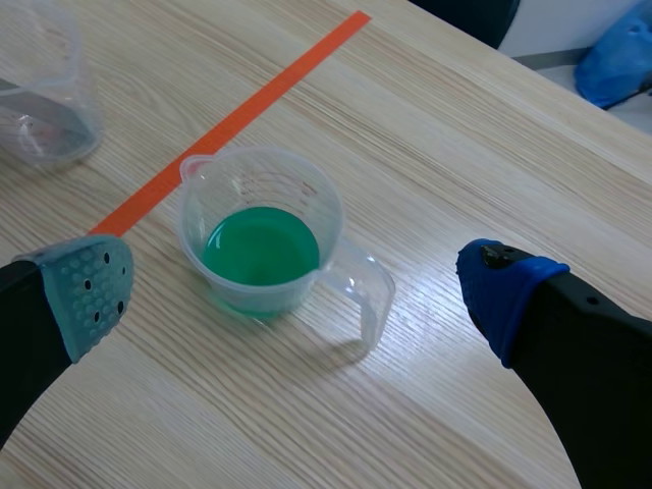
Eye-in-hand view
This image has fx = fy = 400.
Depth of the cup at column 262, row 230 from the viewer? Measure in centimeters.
27.4
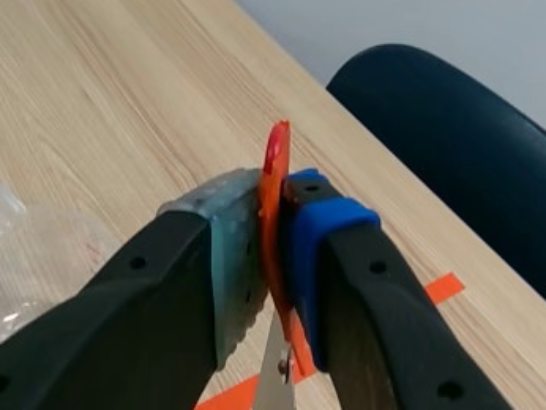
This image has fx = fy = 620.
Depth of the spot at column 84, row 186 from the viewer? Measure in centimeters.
54.0
